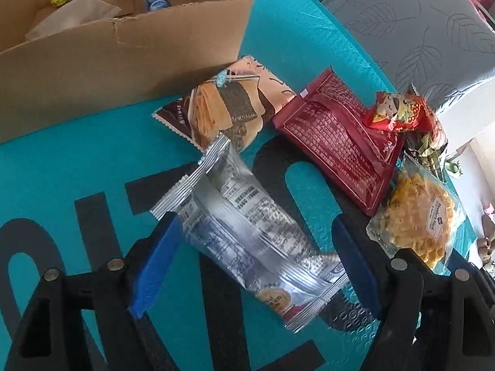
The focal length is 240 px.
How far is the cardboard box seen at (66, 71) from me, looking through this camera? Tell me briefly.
Maybe 10.9cm.
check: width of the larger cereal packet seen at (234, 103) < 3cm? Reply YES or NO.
NO.
